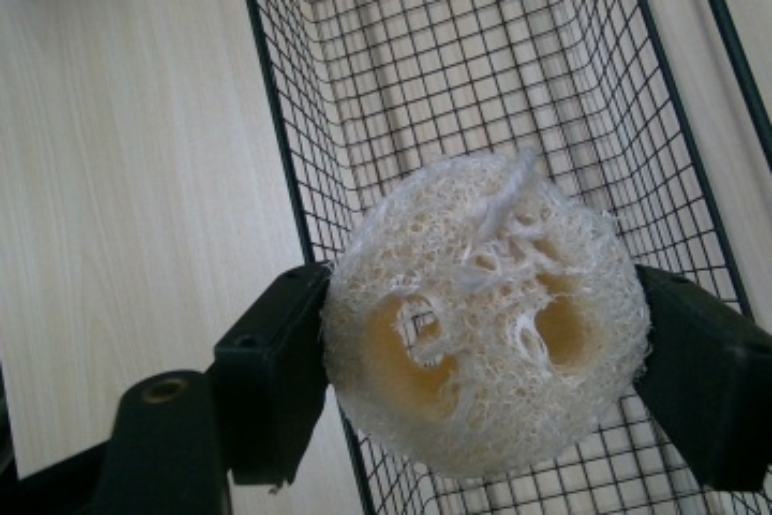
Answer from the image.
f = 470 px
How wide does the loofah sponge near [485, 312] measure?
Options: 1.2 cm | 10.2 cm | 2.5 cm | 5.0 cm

5.0 cm

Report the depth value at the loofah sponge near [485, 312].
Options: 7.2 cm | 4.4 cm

7.2 cm

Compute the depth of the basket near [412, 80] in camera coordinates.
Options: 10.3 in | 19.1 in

10.3 in

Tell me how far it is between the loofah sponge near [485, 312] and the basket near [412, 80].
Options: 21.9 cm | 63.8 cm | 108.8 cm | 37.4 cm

21.9 cm

